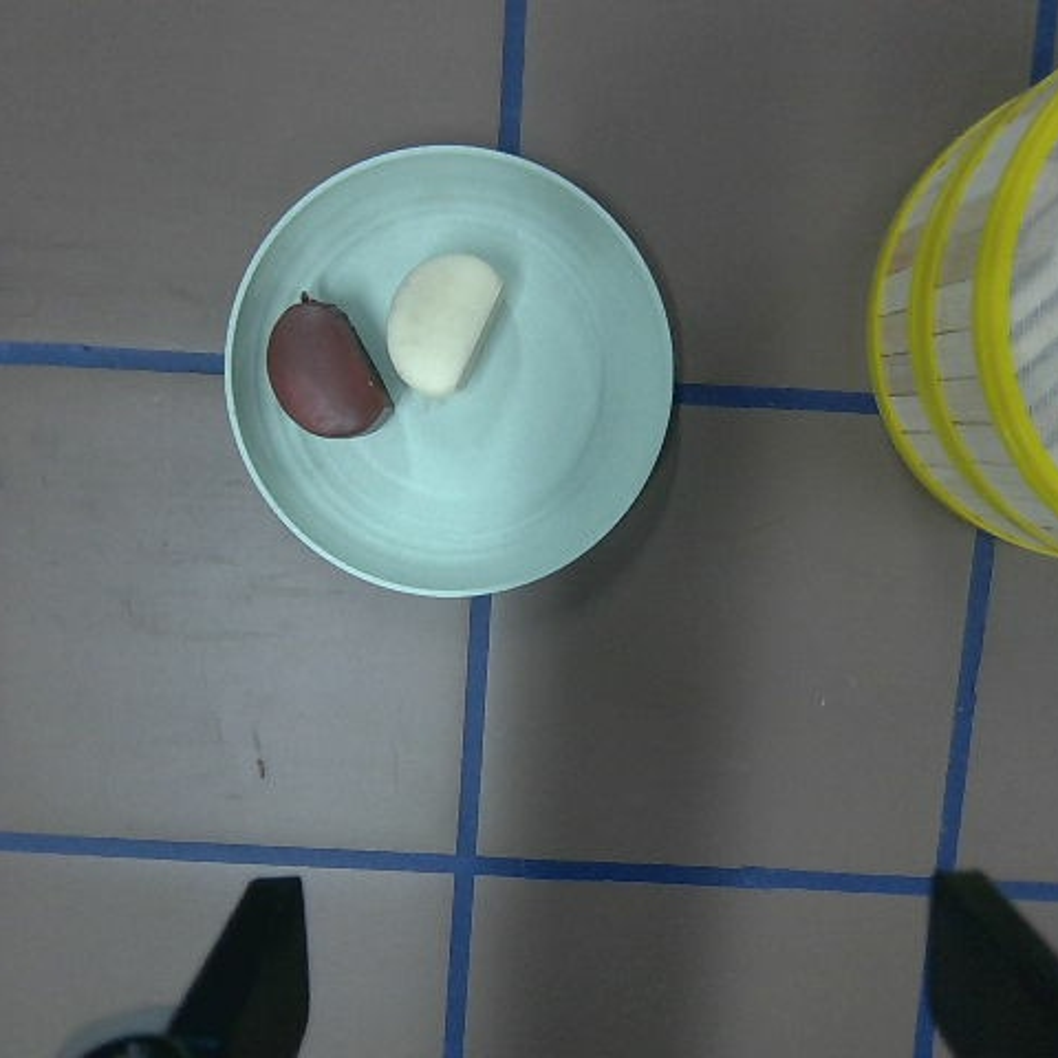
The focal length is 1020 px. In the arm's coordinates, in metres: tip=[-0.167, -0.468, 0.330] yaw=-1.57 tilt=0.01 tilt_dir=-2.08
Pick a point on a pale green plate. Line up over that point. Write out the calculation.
Pale green plate: pixel (492, 483)
Where the gripper would land: (550, 575)
Gap right in the picture ≈ -0.027 m
Gap up in the picture ≈ 0.045 m
Picture right, in the arm's axes = (cos(yaw), sin(yaw)) = (cos(-1.57), sin(-1.57)) = (0.001, -1.000)
Picture up, in the arm's axes = (-sin(yaw), cos(yaw)) = (1.000, 0.001)
Move = gap right × picture right + gap up × picture up = -0.027 × (0.001, -1.000) + 0.045 × (1.000, 0.001) = (0.045, 0.027) m
Goal = tip + move = (-0.167, -0.468) + (0.045, 0.027) = (-0.122, -0.441) m
Distance to move = √(0.045² + 0.027²) = 0.052 m
Lined up before the move (within 0.02 m)? 0.052 ≥ 0.02, so no
